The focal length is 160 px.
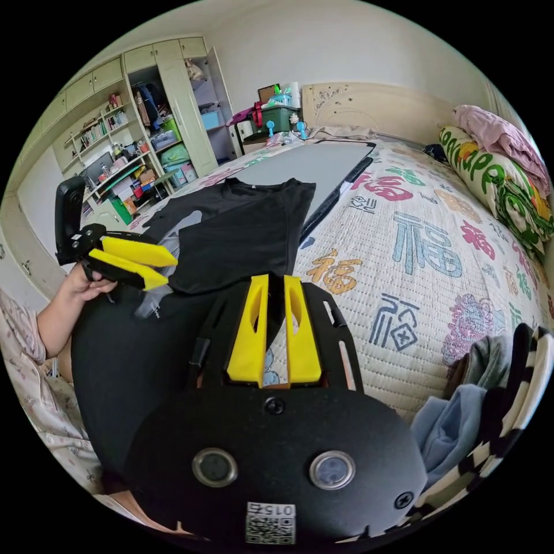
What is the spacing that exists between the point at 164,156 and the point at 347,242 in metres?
4.286

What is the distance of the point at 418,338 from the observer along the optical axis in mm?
216

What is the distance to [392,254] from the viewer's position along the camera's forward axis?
333 millimetres

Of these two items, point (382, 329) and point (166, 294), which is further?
point (166, 294)

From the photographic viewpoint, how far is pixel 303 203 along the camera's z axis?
1.461 ft

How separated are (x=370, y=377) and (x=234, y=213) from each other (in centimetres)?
54.3

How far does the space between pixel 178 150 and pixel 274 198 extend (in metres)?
4.010

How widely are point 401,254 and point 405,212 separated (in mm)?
229

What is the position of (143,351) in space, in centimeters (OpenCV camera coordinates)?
(-28.0, 14.5, 25.3)

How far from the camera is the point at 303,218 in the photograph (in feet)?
1.351

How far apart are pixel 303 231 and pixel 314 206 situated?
11.5 cm

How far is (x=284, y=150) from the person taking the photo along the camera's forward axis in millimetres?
1243

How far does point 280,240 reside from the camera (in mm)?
376

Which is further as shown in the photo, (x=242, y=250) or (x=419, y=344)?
(x=242, y=250)

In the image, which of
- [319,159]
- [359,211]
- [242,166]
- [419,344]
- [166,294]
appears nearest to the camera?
[419,344]

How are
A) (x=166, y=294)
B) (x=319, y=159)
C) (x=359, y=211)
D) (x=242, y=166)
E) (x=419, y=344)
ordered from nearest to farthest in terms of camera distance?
(x=419, y=344) < (x=166, y=294) < (x=359, y=211) < (x=319, y=159) < (x=242, y=166)

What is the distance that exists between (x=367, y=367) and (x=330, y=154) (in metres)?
1.240

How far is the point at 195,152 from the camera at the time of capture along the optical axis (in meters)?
2.797

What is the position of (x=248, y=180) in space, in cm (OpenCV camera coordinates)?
(-15.3, -52.2, 75.2)

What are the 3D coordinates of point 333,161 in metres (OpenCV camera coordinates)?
(0.327, -0.699, 0.771)

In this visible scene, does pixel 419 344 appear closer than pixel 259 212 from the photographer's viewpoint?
Yes

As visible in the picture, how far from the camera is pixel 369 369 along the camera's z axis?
0.699 ft

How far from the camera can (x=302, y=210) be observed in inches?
16.85
